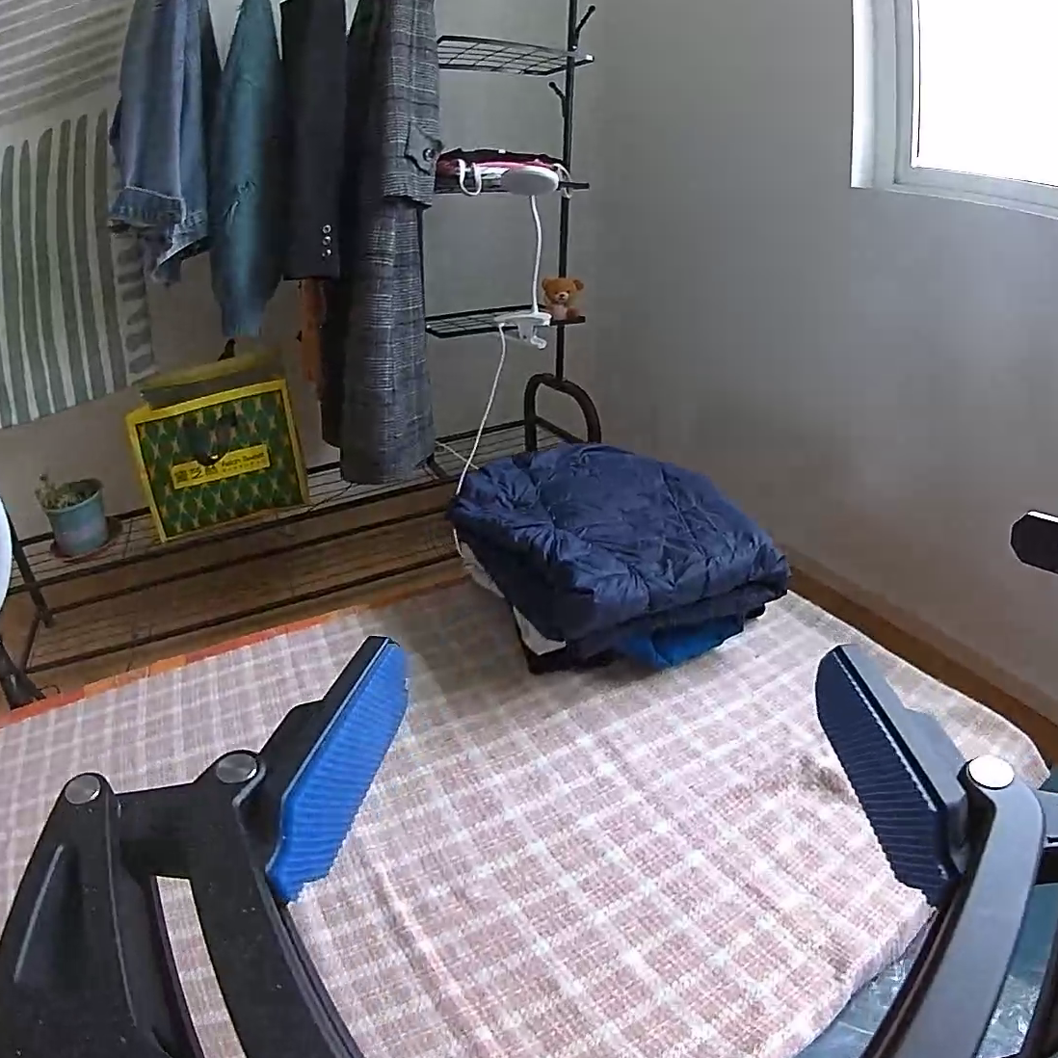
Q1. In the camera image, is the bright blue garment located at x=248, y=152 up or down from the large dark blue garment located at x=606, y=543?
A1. Up

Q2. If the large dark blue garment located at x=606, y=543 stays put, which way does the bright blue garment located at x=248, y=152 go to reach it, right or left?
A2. Right

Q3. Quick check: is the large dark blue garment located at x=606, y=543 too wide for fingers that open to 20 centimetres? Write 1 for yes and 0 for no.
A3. 1

